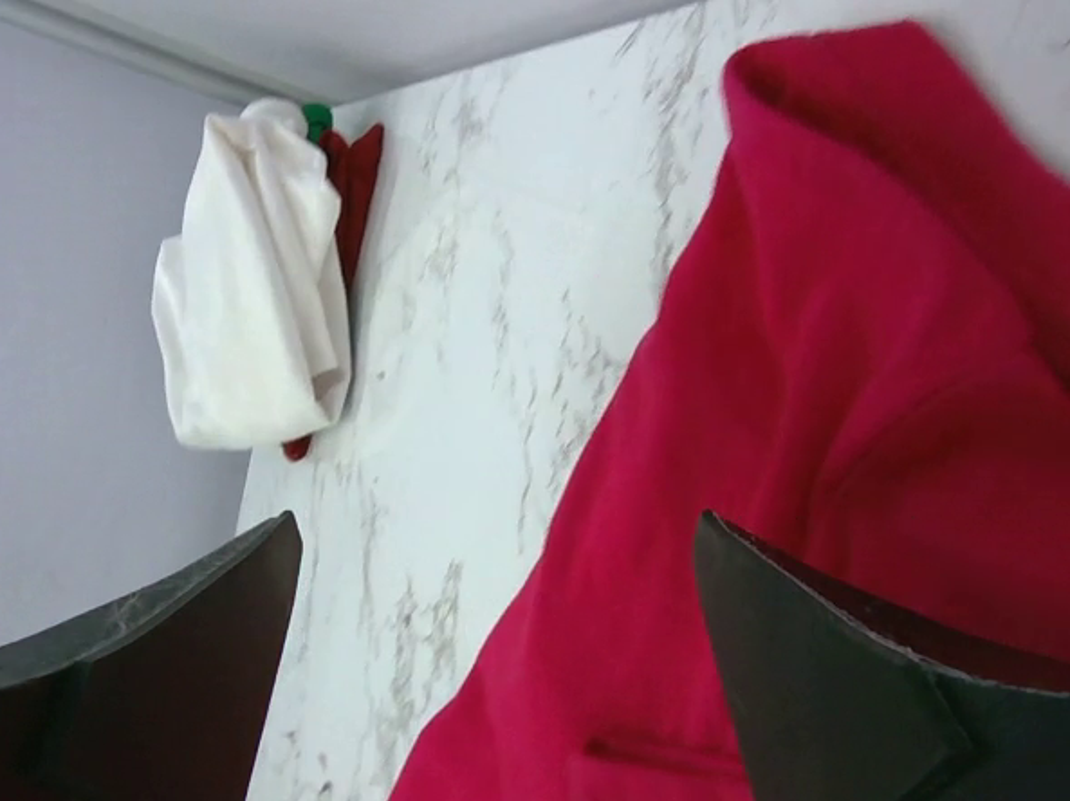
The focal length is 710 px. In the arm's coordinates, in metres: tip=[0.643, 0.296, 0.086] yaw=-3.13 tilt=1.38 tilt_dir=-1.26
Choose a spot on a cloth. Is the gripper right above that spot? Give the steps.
Cloth: pixel (248, 307)
Spot straight below the gripper: (712, 563)
Gap right in the picture ≈ -0.295 m
Gap up in the picture ≈ 0.200 m
Picture right, in the arm's axes = (cos(yaw), sin(yaw)) = (cos(-3.13), sin(-3.13)) = (-1.000, -0.012)
Picture up, in the arm's axes = (-sin(yaw), cos(yaw)) = (0.012, -1.000)
Move = gap right · picture right + gap up · picture up = -0.295 · (-1.000, -0.012) + 0.200 · (0.012, -1.000) = (0.297, -0.196) m
Goal = tip + move = (0.643, 0.296) + (0.297, -0.196) = (0.940, 0.100) m
Distance to move = √(0.297² + (-0.196)²) = 0.356 m
Lined up (within 0.02 m)? 0.356 ≥ 0.02, so no
